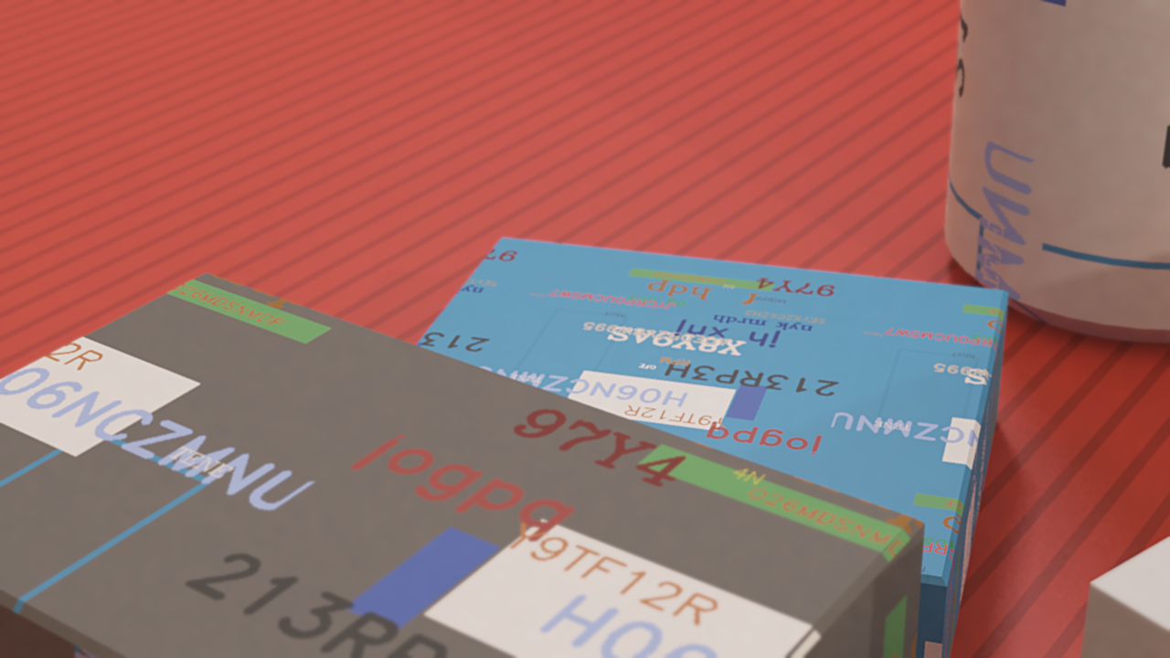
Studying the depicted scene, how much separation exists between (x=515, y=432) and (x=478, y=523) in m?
0.02

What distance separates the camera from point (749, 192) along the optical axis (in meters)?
0.38

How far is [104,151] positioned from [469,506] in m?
0.28

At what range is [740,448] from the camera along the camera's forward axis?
241 mm

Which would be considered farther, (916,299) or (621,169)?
(621,169)

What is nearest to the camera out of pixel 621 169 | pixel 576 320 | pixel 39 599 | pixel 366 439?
pixel 39 599

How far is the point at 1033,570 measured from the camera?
0.26 meters

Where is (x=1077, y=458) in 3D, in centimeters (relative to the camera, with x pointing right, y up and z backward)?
(8.0, -2.1, -28.1)

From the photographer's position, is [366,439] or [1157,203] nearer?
[366,439]

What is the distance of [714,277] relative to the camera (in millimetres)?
287

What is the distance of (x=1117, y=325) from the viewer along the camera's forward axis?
30.6 cm

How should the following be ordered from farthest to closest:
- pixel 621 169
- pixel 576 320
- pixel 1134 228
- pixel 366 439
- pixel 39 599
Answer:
pixel 621 169 > pixel 1134 228 > pixel 576 320 > pixel 366 439 > pixel 39 599

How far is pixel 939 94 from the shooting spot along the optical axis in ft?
1.39

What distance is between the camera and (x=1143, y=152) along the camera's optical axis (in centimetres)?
29.0

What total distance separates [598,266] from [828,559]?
5.63 inches

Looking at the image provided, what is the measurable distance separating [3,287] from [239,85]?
11.5 centimetres

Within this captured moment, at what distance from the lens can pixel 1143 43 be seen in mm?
282

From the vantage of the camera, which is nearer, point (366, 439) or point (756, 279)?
point (366, 439)

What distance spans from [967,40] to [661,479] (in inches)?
6.79

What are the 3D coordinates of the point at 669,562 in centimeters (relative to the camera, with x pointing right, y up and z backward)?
(0.8, -2.1, -15.5)

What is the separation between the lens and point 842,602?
5.87 inches

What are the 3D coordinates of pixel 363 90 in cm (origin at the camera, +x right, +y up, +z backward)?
(-5.7, 6.1, -44.0)

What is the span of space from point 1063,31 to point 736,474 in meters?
0.15
